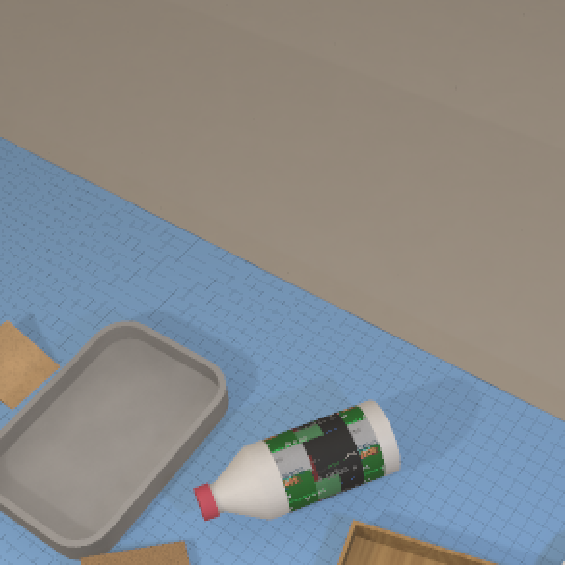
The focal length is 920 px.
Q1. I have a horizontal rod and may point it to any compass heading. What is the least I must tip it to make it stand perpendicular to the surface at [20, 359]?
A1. 72°

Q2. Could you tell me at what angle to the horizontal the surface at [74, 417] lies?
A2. 0°

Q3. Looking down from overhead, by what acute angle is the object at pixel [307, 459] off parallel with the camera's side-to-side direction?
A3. 22°

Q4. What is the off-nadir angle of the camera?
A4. 41°

